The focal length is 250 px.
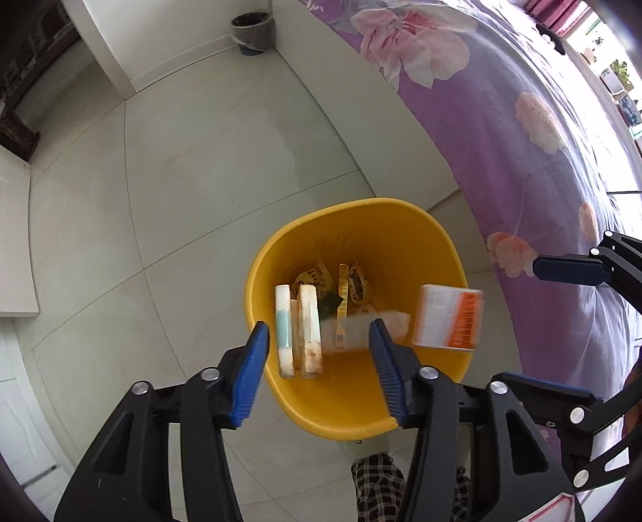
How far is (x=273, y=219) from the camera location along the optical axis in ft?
1.993

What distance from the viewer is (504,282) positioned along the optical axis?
0.244 m

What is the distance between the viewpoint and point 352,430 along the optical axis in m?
0.195

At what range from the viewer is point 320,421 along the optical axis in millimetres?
202

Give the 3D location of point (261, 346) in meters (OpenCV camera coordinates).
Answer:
(-0.027, 0.037, 0.106)

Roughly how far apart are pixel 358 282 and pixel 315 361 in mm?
320

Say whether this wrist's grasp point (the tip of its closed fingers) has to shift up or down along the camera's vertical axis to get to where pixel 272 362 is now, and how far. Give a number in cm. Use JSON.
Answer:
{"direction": "down", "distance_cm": 5.5}

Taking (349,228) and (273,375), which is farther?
(349,228)

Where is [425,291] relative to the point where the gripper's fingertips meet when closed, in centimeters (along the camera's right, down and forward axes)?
(8.5, -1.3, 5.5)

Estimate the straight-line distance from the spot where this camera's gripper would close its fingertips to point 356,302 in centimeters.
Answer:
30.5

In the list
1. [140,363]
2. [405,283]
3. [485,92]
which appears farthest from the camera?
[140,363]

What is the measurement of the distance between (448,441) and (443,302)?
147mm

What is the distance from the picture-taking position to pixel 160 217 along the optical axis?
1.896 ft

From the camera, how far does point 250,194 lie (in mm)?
611

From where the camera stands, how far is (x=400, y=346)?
0.095m

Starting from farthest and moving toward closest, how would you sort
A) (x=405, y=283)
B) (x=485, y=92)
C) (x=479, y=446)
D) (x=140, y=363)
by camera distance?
(x=140, y=363)
(x=405, y=283)
(x=485, y=92)
(x=479, y=446)

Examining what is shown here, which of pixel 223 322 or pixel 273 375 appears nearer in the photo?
pixel 273 375

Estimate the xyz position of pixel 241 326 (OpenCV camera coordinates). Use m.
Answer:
(-0.190, 0.150, 0.564)

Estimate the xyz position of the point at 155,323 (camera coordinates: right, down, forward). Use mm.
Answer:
(-440, 157, 539)

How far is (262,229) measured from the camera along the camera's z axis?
23.66 inches

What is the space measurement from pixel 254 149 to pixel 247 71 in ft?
1.297

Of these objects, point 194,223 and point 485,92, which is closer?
point 485,92

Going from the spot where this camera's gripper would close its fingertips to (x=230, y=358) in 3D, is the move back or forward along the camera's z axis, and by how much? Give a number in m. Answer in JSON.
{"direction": "back", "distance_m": 0.039}

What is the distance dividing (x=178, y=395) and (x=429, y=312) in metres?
0.177

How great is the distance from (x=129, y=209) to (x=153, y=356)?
1.439 ft

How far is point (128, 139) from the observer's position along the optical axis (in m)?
0.596

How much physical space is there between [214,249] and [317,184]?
318 mm
